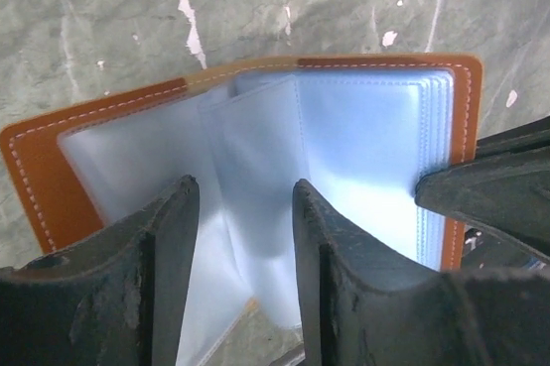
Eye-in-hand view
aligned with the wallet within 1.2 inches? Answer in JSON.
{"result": false}
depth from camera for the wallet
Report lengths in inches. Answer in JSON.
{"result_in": 5.5}
